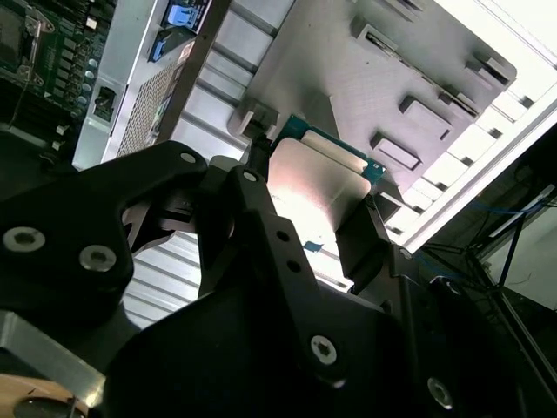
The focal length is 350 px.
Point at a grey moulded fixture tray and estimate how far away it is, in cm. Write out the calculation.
Position in the image: (393, 71)
Opposite edges: (280, 30), (464, 130)
Span in the image = √((464 - 280)² + (130 - 30)²) = 209 px
Actual span ≈ 21.6 cm
Distance from the camera = focal length · actual span / span in the image = 350 · 21.6 / 209 = 36.2 cm
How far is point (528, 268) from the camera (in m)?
1.394
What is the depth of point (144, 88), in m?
0.224
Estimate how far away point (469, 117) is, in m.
0.332
